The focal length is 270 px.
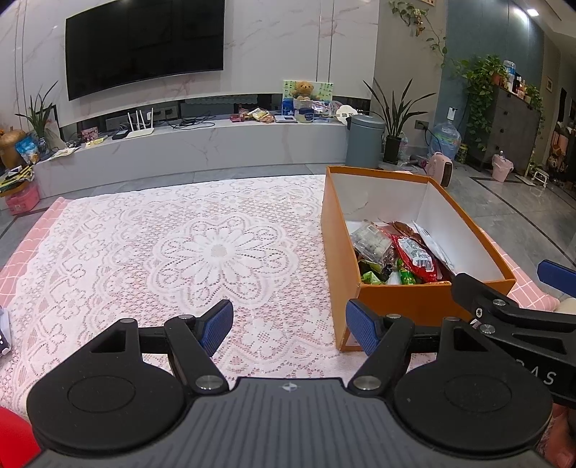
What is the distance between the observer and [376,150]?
1.67 metres

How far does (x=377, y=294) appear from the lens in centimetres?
23.3

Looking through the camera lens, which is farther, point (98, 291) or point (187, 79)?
point (187, 79)

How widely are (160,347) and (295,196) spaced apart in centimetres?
53.2

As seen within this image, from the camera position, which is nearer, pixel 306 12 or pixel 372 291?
pixel 372 291

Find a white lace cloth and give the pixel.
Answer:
[180,252]

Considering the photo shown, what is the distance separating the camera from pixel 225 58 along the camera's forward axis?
1494 millimetres

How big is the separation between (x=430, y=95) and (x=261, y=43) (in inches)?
56.07

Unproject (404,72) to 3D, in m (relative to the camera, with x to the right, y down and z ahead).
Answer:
(0.972, -1.409, 1.761)

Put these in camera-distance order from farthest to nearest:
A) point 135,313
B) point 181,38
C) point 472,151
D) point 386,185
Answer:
point 472,151, point 181,38, point 386,185, point 135,313

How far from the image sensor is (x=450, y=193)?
64.19 inches

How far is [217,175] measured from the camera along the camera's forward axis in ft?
5.48

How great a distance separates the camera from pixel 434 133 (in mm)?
2061

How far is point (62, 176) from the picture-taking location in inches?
55.29

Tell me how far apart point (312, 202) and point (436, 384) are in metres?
0.54

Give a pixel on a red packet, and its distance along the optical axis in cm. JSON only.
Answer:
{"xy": [416, 257], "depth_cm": 37.0}

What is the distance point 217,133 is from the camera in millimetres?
1589

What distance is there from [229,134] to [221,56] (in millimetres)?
553

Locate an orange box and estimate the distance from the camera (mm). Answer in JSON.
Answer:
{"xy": [424, 306], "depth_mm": 245}

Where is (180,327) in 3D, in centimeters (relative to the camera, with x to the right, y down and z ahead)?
(-4.0, 3.2, 9.0)
